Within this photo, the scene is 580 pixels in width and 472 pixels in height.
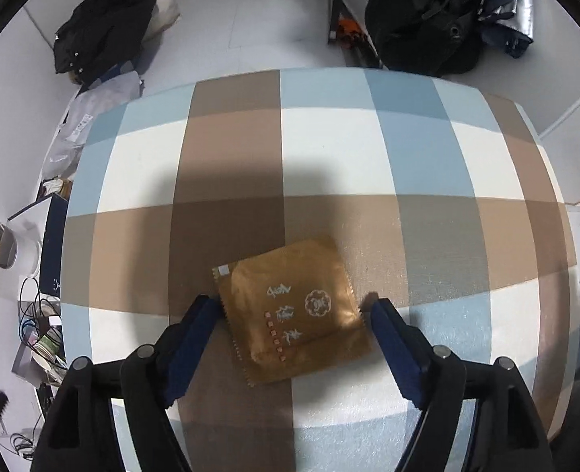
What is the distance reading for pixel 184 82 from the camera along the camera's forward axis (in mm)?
728

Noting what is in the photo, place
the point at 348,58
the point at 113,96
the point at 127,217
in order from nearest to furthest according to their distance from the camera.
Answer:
the point at 127,217, the point at 113,96, the point at 348,58

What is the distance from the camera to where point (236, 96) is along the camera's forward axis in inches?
5.93

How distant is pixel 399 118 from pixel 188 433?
24.1 centimetres

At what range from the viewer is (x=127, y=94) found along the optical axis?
2.042 feet

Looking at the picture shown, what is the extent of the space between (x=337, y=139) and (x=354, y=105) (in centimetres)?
3.3

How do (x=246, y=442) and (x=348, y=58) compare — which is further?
(x=348, y=58)

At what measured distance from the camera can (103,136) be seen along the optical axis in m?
0.148

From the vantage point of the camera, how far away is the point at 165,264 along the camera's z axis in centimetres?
12.4

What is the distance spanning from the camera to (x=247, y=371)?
108mm

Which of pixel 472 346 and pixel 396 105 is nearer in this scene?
pixel 472 346

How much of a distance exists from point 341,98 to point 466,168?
10.2 centimetres

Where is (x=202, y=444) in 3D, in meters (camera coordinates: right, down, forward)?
(-0.050, 0.119, 0.098)

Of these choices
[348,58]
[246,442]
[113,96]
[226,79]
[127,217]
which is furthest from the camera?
[348,58]

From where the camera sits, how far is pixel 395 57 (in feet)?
1.081

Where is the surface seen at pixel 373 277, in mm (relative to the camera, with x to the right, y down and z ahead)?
(43, 21, 122)

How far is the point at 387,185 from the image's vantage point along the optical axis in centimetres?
13.4

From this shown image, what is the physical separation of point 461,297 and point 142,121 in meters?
0.248

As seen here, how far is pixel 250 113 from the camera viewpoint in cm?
14.7

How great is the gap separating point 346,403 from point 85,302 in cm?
17.0

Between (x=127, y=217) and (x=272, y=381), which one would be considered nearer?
(x=272, y=381)

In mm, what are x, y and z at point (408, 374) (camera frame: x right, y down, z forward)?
(42, 49, 71)

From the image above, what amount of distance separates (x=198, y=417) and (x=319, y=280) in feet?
0.338
